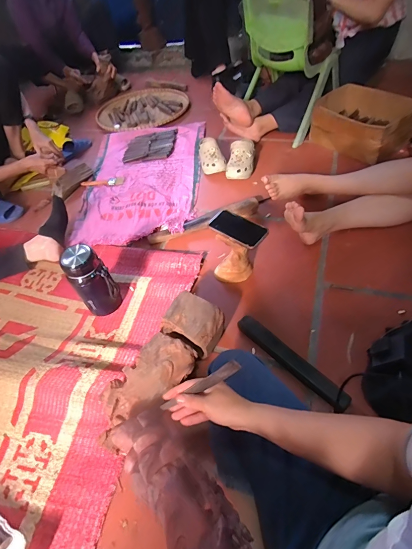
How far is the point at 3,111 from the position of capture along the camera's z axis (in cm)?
128.3

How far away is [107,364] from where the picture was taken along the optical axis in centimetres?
77.9

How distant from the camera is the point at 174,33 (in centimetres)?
196.8

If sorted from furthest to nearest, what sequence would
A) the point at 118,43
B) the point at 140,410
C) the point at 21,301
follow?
the point at 118,43 → the point at 21,301 → the point at 140,410

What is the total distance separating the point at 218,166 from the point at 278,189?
0.991 ft

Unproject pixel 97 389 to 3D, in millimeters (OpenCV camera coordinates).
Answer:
(-255, 272, 741)

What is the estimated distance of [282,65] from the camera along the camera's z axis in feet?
3.961

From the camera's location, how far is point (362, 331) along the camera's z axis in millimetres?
771

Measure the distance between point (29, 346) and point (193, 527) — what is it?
0.639 m

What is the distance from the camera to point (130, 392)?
0.668 m

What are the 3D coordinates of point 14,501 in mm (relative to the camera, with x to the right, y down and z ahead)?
(-388, 462, 637)

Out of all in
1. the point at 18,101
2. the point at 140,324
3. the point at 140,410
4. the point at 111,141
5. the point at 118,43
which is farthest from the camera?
the point at 118,43

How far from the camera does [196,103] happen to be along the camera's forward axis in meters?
1.650

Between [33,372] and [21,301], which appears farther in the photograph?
[21,301]

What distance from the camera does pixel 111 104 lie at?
1771 mm

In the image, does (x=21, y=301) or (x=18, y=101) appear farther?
(x=18, y=101)

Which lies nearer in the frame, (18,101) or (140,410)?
(140,410)

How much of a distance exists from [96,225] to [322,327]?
2.740ft

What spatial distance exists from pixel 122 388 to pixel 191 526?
12.77 inches

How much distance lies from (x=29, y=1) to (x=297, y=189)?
171.9 centimetres

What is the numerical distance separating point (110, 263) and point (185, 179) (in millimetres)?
469

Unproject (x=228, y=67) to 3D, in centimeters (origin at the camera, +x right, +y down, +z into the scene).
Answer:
(11.0, -99.5, 150.9)

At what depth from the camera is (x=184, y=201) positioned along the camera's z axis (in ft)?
3.821
